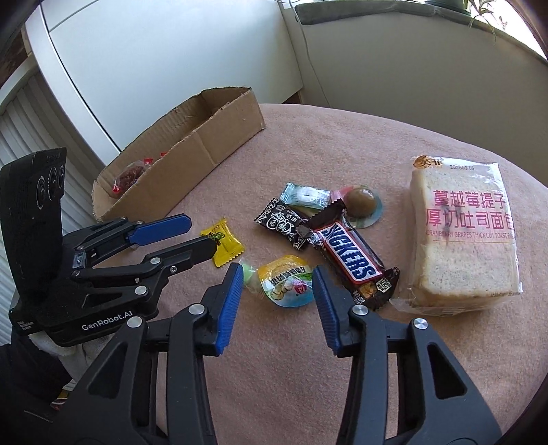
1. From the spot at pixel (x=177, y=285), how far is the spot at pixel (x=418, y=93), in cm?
approx. 69.1 cm
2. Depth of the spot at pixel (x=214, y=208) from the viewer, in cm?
approx. 21.5 cm
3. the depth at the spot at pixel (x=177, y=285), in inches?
approx. 6.6 in
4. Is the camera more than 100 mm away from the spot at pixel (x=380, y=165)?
yes
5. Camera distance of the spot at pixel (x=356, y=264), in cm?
approx. 12.3 cm
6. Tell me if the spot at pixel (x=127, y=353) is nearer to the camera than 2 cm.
no
